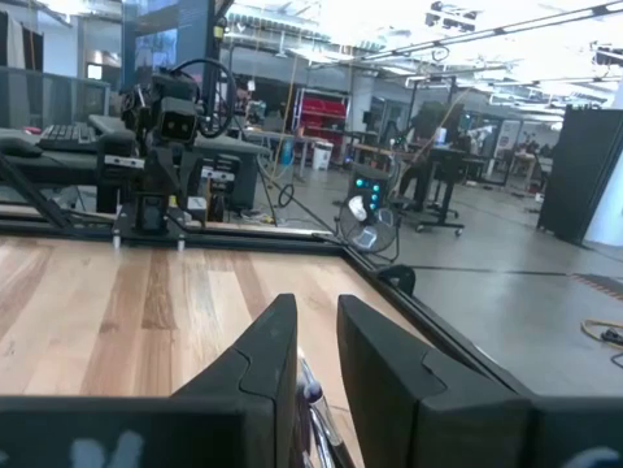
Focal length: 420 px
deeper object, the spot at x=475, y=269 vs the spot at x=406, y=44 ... The spot at x=406, y=44.
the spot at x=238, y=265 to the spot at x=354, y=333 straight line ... 0.621 meters.
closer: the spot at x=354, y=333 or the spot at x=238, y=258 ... The spot at x=354, y=333.
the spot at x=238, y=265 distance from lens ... 0.694 meters.
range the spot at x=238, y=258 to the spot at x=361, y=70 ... 5.139 meters.
